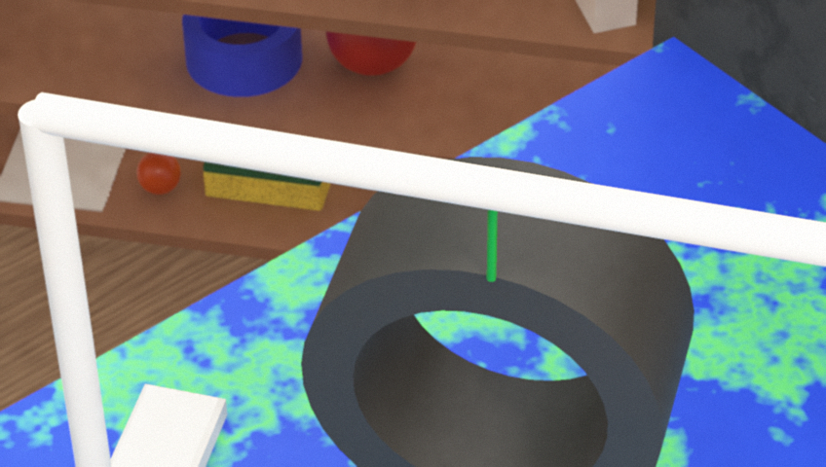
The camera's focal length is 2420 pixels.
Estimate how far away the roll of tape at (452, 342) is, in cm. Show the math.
Actual size ≈ 10.7 cm
Opposite edges: (313, 319), (679, 381)
Size in pixels = √((679 - 313)² + (381 - 319)²) = 371 px
Depth = focal length × actual size / size in pixels = 2420 × 10.7 / 371 = 69.8 cm
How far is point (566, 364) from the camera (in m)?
0.876
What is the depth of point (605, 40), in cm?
199.4
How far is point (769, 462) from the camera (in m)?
0.841
